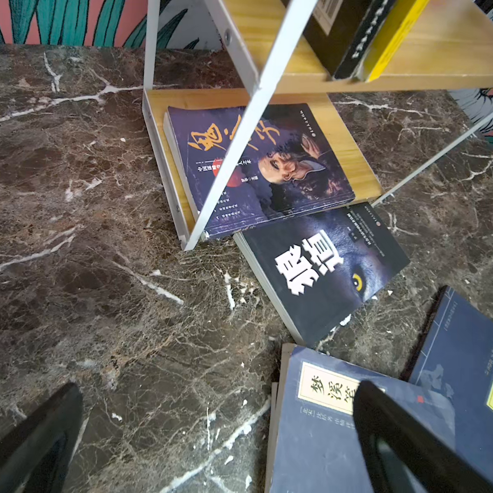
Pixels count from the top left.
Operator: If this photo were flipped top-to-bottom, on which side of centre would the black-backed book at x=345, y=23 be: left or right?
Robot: Right.
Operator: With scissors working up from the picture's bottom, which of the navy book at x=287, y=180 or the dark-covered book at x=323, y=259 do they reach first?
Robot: The dark-covered book.
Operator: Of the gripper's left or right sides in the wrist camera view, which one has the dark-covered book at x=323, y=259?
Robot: Right.
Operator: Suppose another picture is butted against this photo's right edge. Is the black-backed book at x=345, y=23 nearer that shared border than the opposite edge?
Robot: Yes.
